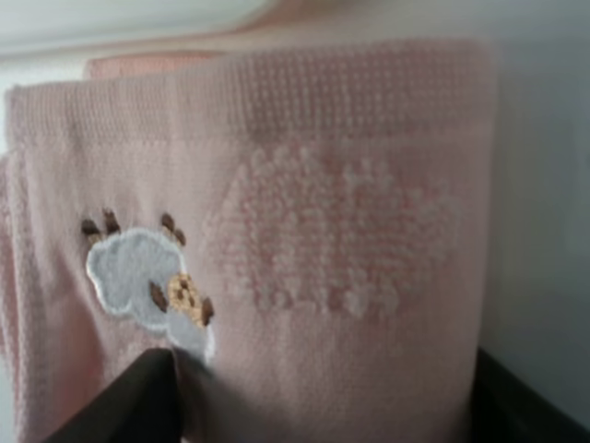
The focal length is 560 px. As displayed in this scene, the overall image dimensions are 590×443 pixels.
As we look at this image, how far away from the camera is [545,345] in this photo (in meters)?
0.114

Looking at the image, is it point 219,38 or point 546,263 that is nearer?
point 546,263

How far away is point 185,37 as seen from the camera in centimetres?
14.7

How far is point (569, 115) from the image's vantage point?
104 millimetres

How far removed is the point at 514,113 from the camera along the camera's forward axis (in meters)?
0.109

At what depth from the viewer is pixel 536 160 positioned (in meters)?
0.108

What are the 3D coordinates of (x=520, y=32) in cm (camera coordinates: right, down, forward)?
(4.2, -3.6, 10.6)

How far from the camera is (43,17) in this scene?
17.3 centimetres

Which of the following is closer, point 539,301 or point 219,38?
point 539,301

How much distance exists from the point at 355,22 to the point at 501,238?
5.5 cm

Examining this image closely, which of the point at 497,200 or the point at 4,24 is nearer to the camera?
the point at 497,200

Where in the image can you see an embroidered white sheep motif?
(147, 281)

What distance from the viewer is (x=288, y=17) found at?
130 millimetres

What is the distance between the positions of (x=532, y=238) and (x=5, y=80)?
0.170 m

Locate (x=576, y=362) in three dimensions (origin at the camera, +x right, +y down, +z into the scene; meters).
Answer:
(0.055, 0.027, 0.112)

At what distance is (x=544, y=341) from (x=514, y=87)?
5.1 cm

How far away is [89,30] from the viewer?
0.539ft
